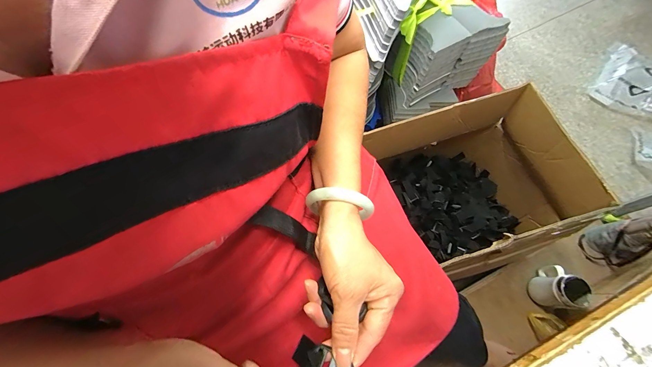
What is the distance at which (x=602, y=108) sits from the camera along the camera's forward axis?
3.870 ft

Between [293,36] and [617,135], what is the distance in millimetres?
1563

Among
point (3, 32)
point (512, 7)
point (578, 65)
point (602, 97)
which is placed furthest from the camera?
point (512, 7)

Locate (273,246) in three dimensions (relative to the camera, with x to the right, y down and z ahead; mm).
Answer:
(-54, 65, 285)

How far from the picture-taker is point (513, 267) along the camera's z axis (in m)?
0.844

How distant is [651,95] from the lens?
1125 mm

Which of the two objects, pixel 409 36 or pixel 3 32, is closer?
pixel 3 32

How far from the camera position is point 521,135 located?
75.8cm

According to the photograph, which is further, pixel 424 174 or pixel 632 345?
pixel 424 174

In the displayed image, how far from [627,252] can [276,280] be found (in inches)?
39.14

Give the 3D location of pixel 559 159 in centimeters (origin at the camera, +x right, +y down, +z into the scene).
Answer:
(55.7, -5.7, 65.7)

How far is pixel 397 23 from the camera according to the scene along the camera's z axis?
524 millimetres

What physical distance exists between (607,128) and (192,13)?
1.626 metres

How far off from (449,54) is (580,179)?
0.421m

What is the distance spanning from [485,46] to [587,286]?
664 millimetres

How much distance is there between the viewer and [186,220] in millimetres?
188

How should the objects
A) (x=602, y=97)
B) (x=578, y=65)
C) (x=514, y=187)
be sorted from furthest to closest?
(x=578, y=65) > (x=602, y=97) > (x=514, y=187)

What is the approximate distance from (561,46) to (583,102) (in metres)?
0.321

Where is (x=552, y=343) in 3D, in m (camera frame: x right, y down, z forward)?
(0.227, 0.160, 0.276)

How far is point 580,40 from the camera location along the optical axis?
4.443 ft

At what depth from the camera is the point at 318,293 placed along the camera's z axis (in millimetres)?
256

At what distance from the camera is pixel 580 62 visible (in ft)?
4.288

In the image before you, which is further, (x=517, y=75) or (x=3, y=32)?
(x=517, y=75)
